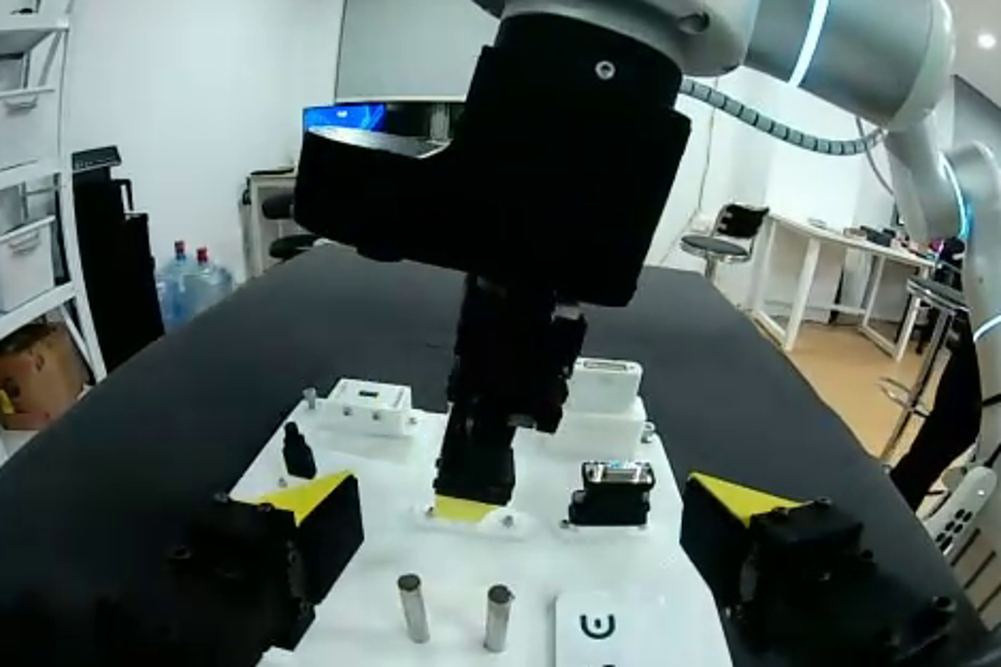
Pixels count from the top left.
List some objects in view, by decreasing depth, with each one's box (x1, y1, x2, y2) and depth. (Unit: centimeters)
computer monitor: [302, 102, 385, 132]; 260.3 cm
white desk: [748, 213, 933, 360]; 193.1 cm
black office chair: [262, 190, 317, 262]; 192.9 cm
black office chair: [679, 205, 769, 281]; 183.6 cm
white plastic block: [552, 398, 647, 462]; 26.6 cm
white plastic block: [315, 379, 411, 437]; 26.5 cm
black connector: [283, 422, 317, 479]; 20.1 cm
metal pin: [398, 573, 430, 644]; 12.5 cm
metal pin: [483, 584, 513, 654]; 12.5 cm

